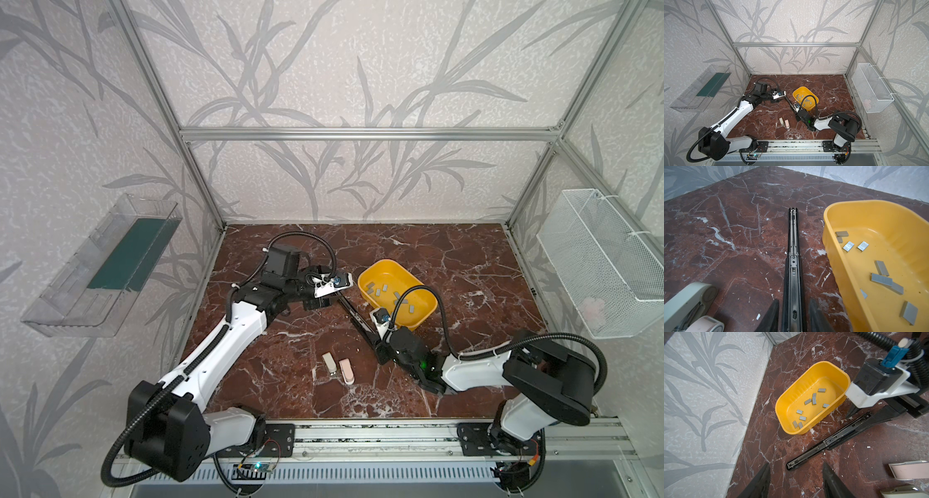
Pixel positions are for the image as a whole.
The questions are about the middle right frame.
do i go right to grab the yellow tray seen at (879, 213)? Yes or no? yes
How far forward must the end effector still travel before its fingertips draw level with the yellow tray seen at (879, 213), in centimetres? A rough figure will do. 15cm
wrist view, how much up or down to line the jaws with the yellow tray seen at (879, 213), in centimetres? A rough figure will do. up: 6cm
